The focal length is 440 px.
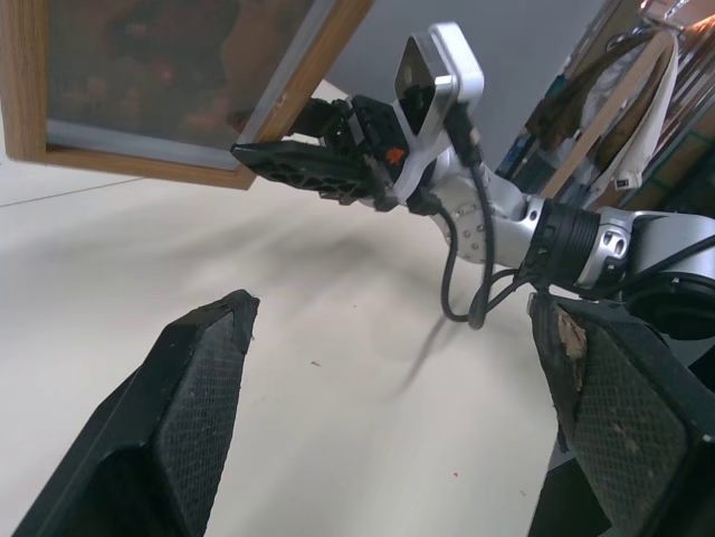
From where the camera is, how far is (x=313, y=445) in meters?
0.229

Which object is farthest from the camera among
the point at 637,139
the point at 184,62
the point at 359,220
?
the point at 637,139

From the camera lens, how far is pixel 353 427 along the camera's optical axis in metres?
0.246

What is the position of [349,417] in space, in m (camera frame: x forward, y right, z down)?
(0.250, -0.005, 0.084)

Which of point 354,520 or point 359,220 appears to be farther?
point 359,220

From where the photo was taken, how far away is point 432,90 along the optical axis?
0.701 ft

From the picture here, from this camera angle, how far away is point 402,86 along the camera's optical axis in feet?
0.792

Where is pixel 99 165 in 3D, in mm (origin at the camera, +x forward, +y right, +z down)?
(221, -131, -53)

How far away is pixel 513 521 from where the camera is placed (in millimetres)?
239

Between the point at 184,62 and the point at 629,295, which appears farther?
the point at 629,295

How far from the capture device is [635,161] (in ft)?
4.506

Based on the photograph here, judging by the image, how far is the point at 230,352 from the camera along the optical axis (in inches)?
3.48

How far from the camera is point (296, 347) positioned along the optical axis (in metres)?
0.274

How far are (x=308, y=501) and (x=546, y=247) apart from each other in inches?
8.86

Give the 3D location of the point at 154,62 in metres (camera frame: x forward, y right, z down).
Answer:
(0.190, -0.089, -0.091)

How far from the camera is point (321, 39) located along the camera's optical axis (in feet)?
0.679

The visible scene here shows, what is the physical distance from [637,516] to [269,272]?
273 millimetres

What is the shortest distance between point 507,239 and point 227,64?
214 mm

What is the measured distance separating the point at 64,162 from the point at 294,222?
0.187m

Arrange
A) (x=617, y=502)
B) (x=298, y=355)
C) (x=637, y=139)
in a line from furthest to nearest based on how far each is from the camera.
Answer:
1. (x=637, y=139)
2. (x=298, y=355)
3. (x=617, y=502)

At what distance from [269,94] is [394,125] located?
71mm

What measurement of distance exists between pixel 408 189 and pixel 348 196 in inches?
1.47

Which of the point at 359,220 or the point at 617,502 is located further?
the point at 359,220
